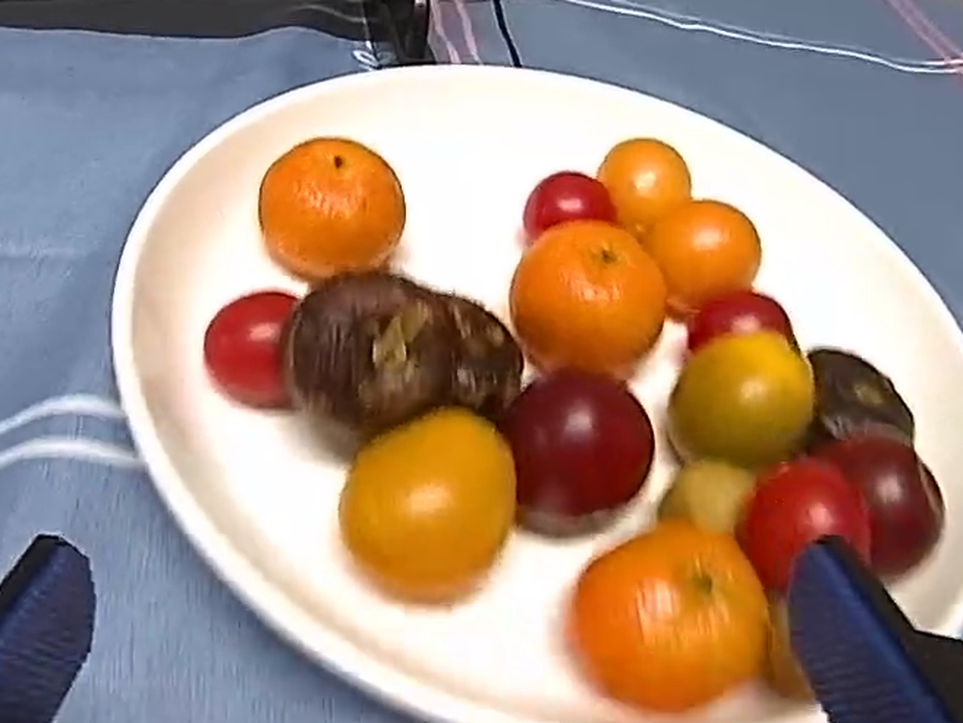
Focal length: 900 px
Input: A person facing toward the camera: which side of the dark red plum-like fruit located at (578, 446) is the red cherry tomato located at (252, 348) on for them, left or right?
Output: Right
Input: To drag the red cherry tomato located at (252, 348) away from the centre of the photo, which way should it be pulled, left or right?
Output: Left
Input: In a swap of the dark red plum-like fruit located at (578, 446) and the mandarin located at (331, 204), is the dark red plum-like fruit located at (578, 446)'s trip across the image toward the left or right?
Output: Left
Input: Stitching this image onto the right end of a panorama, would the mandarin located at (331, 204) sit nearer the stitch line than the far edge?
Output: Yes
